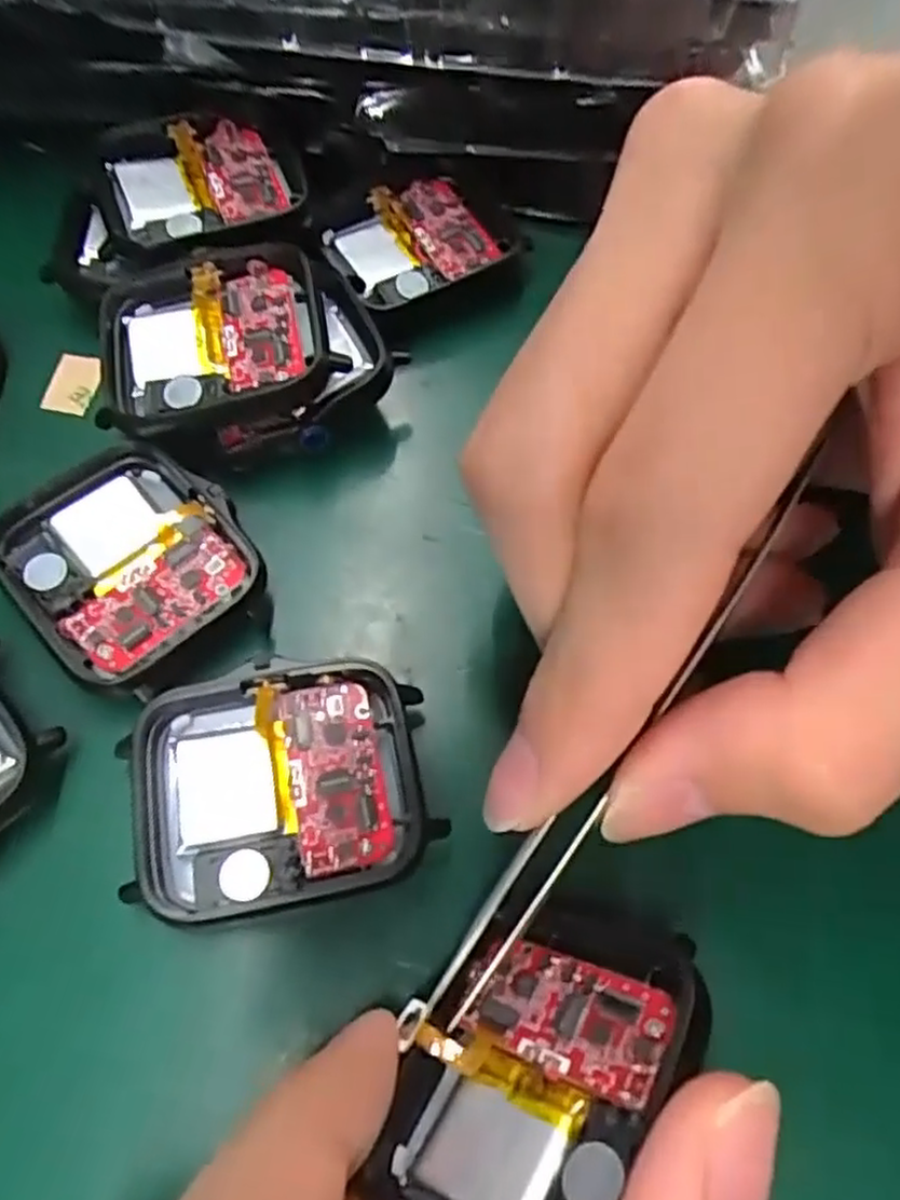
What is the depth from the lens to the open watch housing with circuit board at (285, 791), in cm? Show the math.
Edge pixels: (133, 820), (449, 822)
Real span across the view ≈ 5.0 cm
Span in the image = sqrt((449 - 133)^2 + (822 - 820)^2) = 316 px
Focal length ≈ 790 px
Distance = focal length * real span / span in the image = 790 * 5.0 / 316 = 12.5 cm
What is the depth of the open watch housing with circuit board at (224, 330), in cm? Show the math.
Edge pixels: (106, 414), (349, 359)
Real span across the view ≈ 4.9 cm
Span in the image = sqrt((349 - 106)^2 + (414 - 359)^2) = 249 px
Distance = focal length * real span / span in the image = 790 * 4.9 / 249 = 15.5 cm
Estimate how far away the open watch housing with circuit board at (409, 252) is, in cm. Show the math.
Edge pixels: (333, 266), (491, 202)
Real span across the view ≈ 3.9 cm
Span in the image = sqrt((491 - 333)^2 + (266 - 202)^2) = 170 px
Distance = focal length * real span / span in the image = 790 * 3.9 / 170 = 18.1 cm
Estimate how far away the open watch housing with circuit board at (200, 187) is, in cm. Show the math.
Edge pixels: (94, 184), (307, 186)
Real span across the view ≈ 4.6 cm
Span in the image = sqrt((307 - 94)^2 + (186 - 184)^2) = 213 px
Distance = focal length * real span / span in the image = 790 * 4.6 / 213 = 17.1 cm
